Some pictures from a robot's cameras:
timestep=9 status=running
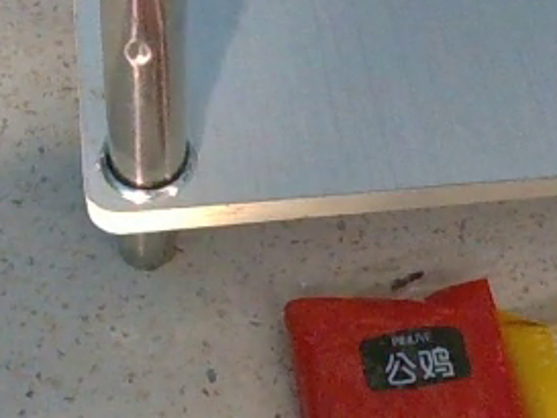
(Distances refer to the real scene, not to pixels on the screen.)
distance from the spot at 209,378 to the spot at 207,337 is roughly 0.016m
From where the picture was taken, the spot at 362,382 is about 0.284m away.
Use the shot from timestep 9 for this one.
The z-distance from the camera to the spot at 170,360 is 0.307m.
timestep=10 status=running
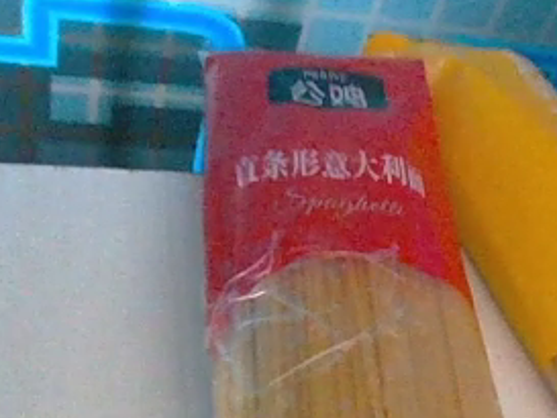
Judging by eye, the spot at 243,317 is 0.209m from the camera.
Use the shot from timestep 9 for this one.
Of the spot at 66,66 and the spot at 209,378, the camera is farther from the spot at 66,66.
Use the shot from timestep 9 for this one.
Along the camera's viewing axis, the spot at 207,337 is 0.313m out.
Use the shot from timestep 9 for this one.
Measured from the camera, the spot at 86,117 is 0.278m away.
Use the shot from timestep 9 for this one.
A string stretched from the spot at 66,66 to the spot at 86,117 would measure 0.095m.
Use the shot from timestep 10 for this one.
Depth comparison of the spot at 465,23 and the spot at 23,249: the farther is the spot at 465,23.
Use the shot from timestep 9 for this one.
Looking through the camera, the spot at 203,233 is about 0.334m away.
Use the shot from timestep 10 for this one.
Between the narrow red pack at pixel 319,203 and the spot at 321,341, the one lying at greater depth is the narrow red pack at pixel 319,203.
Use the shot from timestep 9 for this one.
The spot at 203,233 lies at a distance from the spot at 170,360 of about 0.055m.
